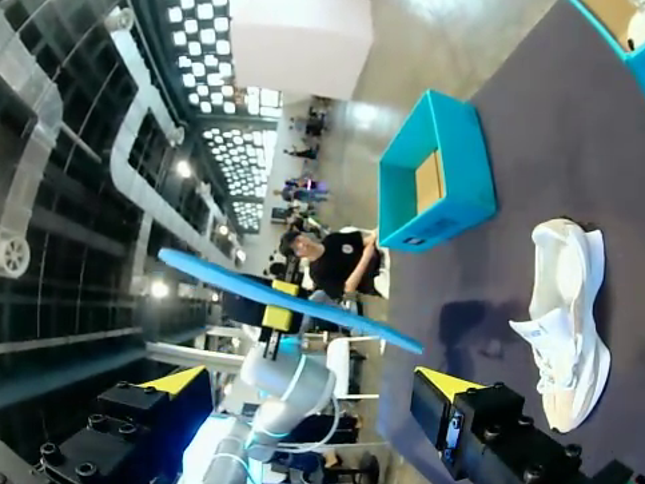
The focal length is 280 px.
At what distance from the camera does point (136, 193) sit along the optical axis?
5252mm

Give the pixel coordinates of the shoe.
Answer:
(566, 330)

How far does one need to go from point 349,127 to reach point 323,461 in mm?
6217

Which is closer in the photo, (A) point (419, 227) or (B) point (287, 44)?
(A) point (419, 227)

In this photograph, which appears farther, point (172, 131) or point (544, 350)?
point (172, 131)

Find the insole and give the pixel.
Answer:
[295,302]

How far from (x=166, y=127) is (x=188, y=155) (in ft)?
4.79

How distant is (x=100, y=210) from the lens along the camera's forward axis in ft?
13.77

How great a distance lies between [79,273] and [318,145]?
6692 millimetres

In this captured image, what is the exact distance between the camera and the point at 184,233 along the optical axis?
285.34 inches

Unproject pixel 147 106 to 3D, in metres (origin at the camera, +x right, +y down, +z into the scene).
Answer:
(-3.880, -3.197, 4.942)

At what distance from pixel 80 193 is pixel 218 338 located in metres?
5.11

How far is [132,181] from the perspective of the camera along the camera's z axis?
16.606 ft

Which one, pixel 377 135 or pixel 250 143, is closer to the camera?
pixel 377 135

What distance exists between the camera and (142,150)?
5.26 m

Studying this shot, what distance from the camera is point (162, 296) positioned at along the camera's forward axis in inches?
251.70

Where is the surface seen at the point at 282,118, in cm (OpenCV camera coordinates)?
(-110.2, -354.0, 742.2)

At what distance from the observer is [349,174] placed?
557.9cm

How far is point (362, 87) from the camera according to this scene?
514.7 cm
